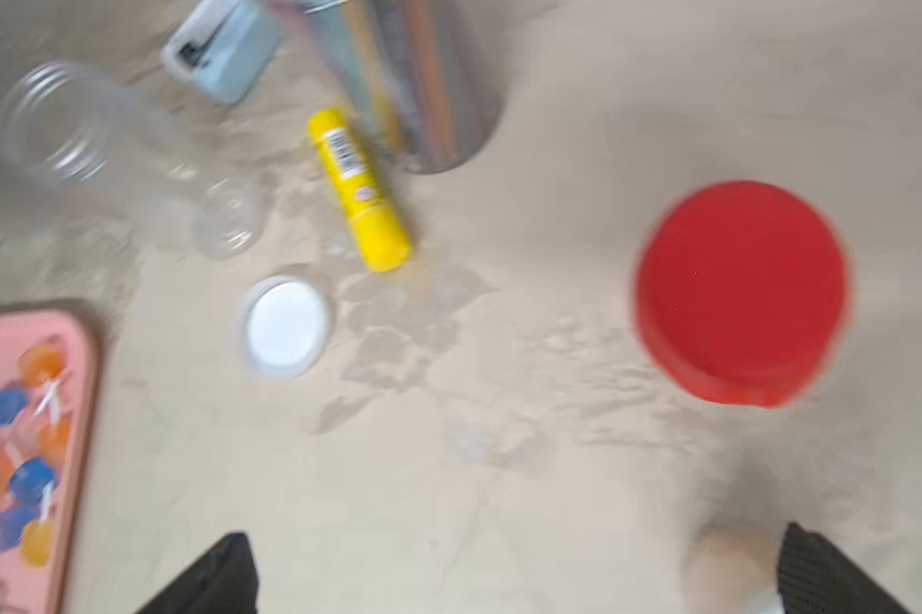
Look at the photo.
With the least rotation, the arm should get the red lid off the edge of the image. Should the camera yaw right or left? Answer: Left
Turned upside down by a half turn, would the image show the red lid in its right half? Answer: No
